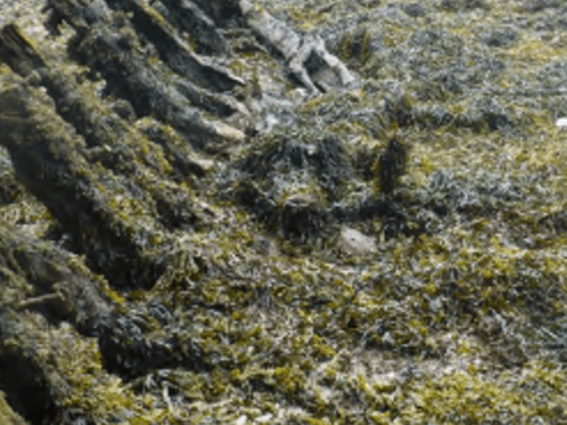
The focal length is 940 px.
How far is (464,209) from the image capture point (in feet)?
21.6

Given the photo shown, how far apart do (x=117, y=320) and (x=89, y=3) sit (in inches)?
161

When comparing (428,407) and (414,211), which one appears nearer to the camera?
(428,407)

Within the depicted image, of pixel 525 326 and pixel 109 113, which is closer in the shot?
pixel 525 326

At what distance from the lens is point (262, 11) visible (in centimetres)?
1031

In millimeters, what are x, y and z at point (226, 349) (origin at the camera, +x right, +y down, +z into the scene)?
(-301, 740, 5185)

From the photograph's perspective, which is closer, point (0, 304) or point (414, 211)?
point (0, 304)

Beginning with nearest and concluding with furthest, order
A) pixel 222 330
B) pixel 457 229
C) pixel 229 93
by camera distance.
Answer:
pixel 222 330 < pixel 457 229 < pixel 229 93

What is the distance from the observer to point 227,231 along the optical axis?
20.6 feet

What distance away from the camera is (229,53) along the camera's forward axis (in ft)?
31.6

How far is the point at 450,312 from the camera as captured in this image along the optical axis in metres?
5.53

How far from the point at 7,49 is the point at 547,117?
14.9ft

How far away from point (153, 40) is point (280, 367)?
467 cm

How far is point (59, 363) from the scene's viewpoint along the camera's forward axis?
4.40m

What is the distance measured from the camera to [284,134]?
7097 mm

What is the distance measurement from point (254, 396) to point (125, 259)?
1.31 metres

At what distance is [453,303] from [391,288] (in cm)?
40

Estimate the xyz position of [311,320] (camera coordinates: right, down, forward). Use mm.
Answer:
(166, 626, 5498)

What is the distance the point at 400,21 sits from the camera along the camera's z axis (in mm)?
10711

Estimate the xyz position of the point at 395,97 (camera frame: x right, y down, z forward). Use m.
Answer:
(1.01, -1.04, 8.41)

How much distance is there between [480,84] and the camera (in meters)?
8.93

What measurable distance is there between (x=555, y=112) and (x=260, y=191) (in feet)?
10.4

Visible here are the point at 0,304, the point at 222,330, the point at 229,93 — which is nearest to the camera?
the point at 0,304
